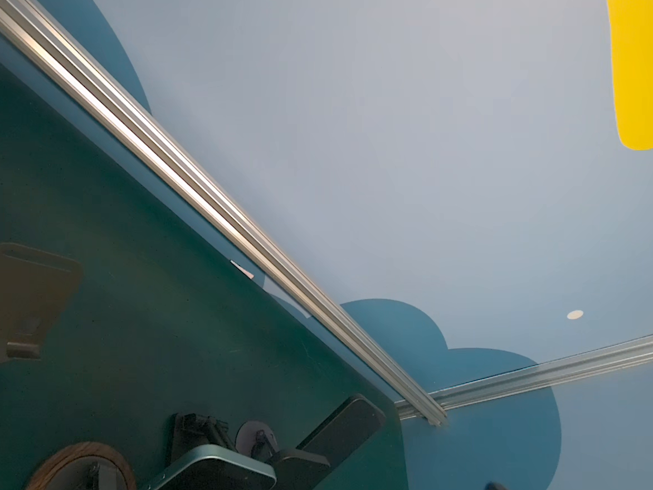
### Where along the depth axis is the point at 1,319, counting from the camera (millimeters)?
223 millimeters

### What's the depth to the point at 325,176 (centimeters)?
48 centimeters

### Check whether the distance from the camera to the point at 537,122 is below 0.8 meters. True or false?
True

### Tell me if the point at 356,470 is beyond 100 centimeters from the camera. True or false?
False

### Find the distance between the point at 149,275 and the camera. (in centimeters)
41 centimeters

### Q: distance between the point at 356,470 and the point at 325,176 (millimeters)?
471 millimeters

